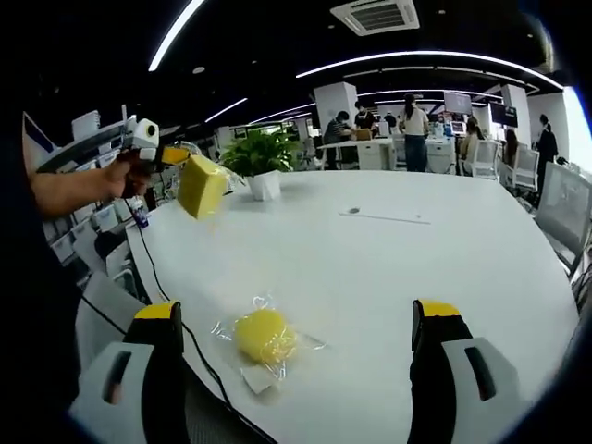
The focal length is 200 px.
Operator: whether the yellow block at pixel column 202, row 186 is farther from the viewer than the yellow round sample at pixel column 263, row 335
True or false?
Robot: True.
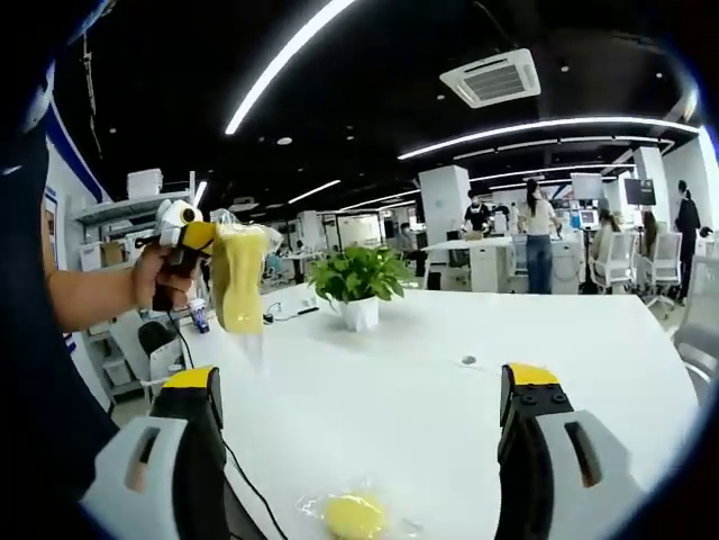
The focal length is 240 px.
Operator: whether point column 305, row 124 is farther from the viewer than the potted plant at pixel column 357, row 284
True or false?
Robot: True.
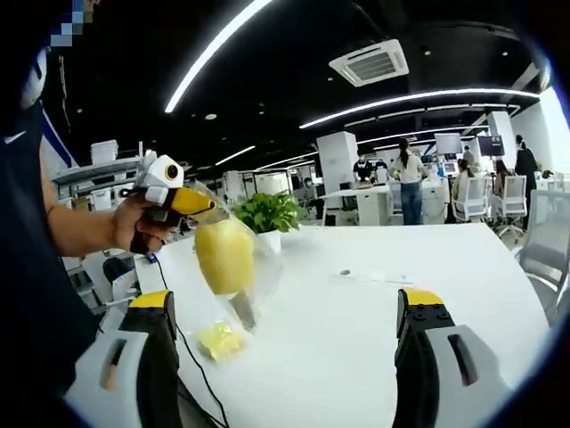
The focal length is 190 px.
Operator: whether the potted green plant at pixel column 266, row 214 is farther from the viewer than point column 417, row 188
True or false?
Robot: False.
